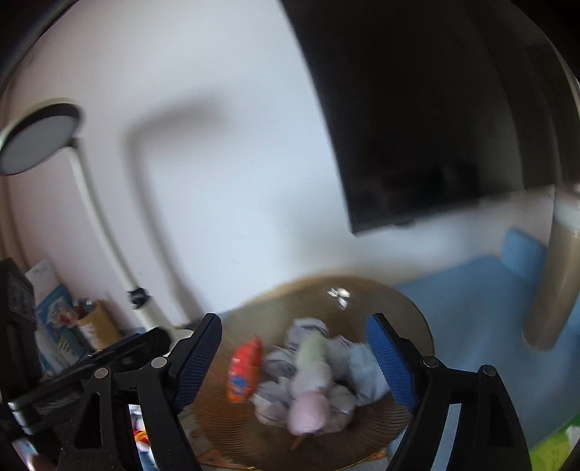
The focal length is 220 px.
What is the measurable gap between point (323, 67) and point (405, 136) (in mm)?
122

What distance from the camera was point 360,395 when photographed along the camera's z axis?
0.171 meters

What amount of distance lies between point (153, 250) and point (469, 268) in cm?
56.3

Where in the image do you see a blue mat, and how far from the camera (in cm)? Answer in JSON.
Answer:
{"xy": [479, 312], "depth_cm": 20.6}

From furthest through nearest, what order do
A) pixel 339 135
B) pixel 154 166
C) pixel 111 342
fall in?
pixel 111 342
pixel 154 166
pixel 339 135

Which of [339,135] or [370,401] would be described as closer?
[370,401]

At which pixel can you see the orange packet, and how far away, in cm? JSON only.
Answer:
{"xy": [245, 370], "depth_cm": 22.0}

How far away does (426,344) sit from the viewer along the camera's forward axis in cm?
16.2

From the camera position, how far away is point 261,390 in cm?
20.4

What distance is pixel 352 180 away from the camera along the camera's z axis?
9.09 inches

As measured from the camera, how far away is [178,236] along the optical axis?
0.354 m

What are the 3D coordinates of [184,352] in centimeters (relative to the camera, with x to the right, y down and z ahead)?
(-4.2, 3.9, 7.5)

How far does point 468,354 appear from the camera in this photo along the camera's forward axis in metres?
0.167

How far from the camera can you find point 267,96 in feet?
0.874

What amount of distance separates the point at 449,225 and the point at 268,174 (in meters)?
0.344

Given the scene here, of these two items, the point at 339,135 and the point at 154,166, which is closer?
the point at 339,135

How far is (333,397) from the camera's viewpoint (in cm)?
16.7

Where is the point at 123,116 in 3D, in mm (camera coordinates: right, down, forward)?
(-299, -245, 254)

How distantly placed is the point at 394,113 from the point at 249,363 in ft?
1.069
